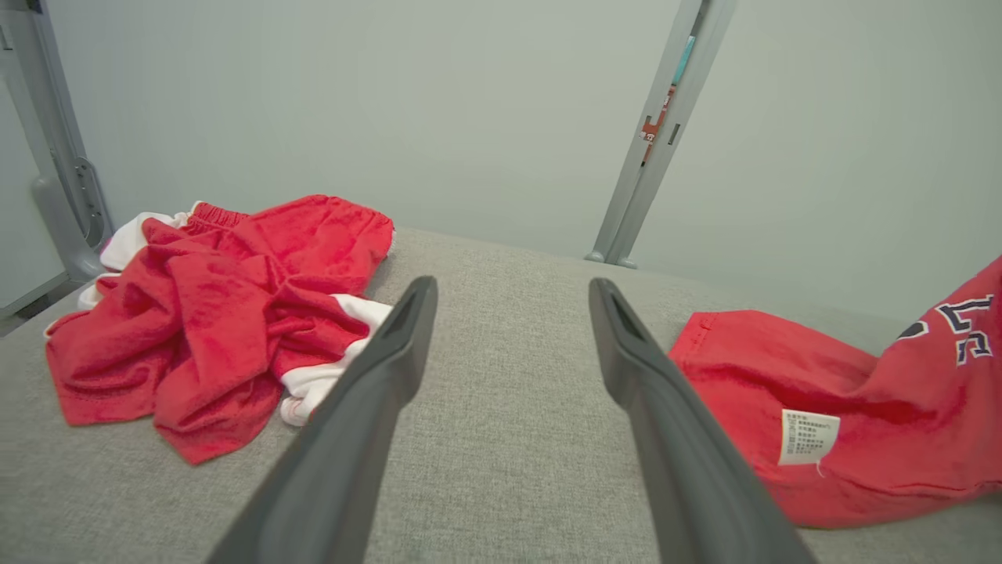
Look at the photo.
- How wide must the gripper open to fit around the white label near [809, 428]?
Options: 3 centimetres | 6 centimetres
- 3 centimetres
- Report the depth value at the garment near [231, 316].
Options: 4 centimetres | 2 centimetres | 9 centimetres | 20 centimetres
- 20 centimetres
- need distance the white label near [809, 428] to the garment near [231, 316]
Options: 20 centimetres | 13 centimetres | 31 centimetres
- 31 centimetres
